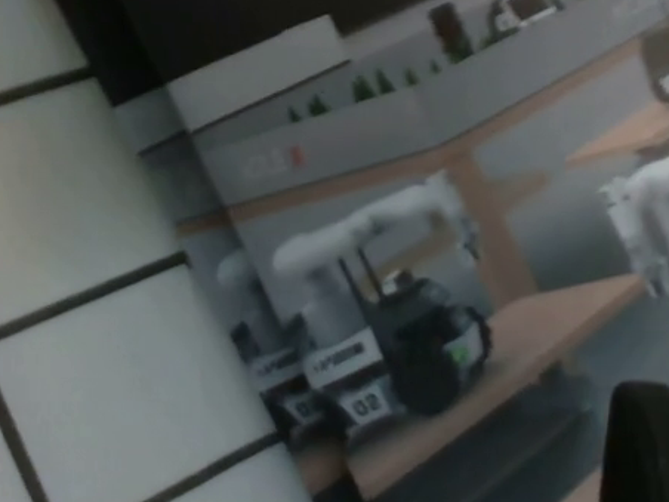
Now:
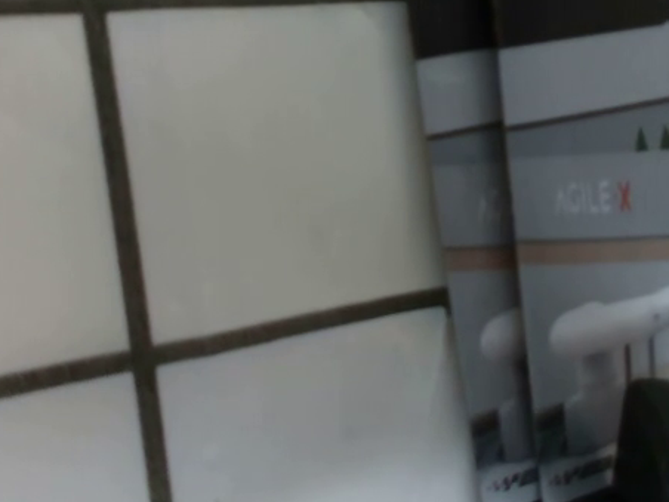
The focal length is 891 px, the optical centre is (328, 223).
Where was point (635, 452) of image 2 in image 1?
on the gripper
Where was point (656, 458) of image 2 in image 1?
on the gripper
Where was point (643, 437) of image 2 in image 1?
on the gripper
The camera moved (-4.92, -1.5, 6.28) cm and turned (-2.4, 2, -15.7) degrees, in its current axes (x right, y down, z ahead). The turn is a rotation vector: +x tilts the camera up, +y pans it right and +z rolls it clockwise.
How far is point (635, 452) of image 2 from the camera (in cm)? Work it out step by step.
Match in image 1: it moves with the camera, so can't triangulate
Depth by eye ≈ 10.5 cm
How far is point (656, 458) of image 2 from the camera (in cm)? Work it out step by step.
Match in image 1: it moves with the camera, so can't triangulate
Depth by eye ≈ 9.4 cm
